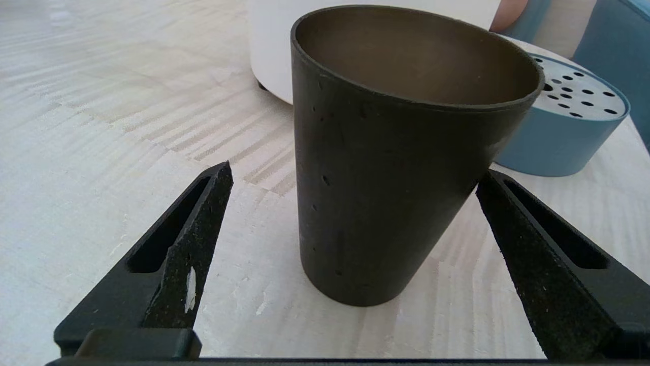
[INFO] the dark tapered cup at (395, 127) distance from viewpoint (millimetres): 85
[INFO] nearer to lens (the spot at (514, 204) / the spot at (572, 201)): spot at (514, 204)
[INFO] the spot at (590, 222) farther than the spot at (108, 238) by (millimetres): 40
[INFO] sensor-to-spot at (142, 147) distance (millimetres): 257
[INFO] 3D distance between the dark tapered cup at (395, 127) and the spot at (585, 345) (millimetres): 65
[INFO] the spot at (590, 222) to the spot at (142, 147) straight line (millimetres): 340
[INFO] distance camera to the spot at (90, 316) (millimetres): 66
